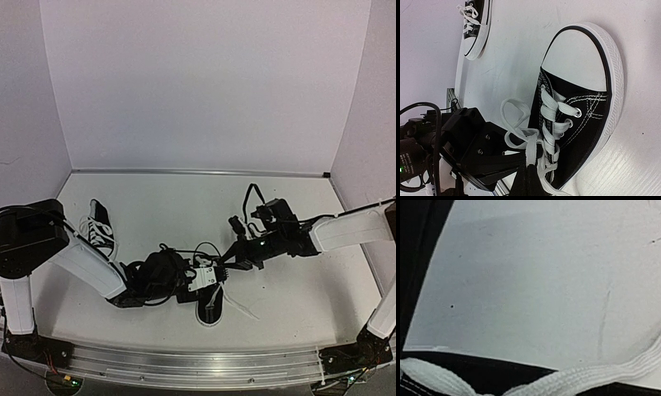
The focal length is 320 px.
Question: ok so the surface at column 467, row 357 and the surface at column 514, row 336, which one is further away from the camera in this shot
A: the surface at column 514, row 336
B: the surface at column 467, row 357
Answer: A

Question: In this picture, how far from the camera is the surface at column 639, row 281?
A: 3.4 centimetres
B: 6.9 centimetres
C: 14.0 centimetres
Answer: C

Question: What depth does the camera see the surface at column 470, row 228 at?
A: 19.8 centimetres
B: 4.9 centimetres
C: 7.8 centimetres
D: 12.4 centimetres
Answer: A

Question: Can you measure the surface at column 467, row 357 to the surface at column 474, row 228?
A: 4.7 centimetres
B: 9.6 centimetres
C: 6.7 centimetres
D: 13.7 centimetres
Answer: B

Question: Please report how much more distance separates the camera from the surface at column 474, row 228 than from the surface at column 636, row 382.
A: 2.0 centimetres
B: 3.9 centimetres
C: 14.2 centimetres
D: 7.5 centimetres
Answer: D

Question: Camera distance of the surface at column 484, row 272?
A: 17.8 centimetres
B: 37.2 centimetres
Answer: A

Question: What's the as-the-crow-flies distance from the surface at column 636, row 382 to the surface at column 514, row 336?
A: 3.0 centimetres
B: 4.3 centimetres
C: 8.7 centimetres
D: 6.1 centimetres
Answer: D

